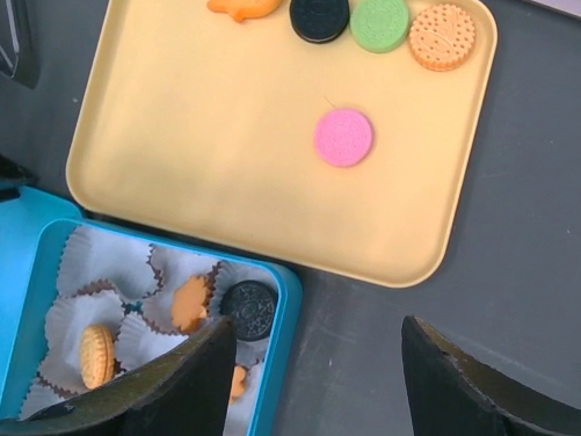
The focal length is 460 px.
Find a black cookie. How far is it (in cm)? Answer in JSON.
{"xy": [320, 6], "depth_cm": 34.4}
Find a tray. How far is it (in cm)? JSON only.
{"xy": [204, 104], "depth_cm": 36.5}
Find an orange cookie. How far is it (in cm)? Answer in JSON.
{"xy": [443, 31], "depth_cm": 33.2}
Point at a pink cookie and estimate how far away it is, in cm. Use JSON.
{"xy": [343, 133], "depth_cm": 34.4}
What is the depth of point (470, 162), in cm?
33.6
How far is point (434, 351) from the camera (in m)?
0.109
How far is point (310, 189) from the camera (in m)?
0.350
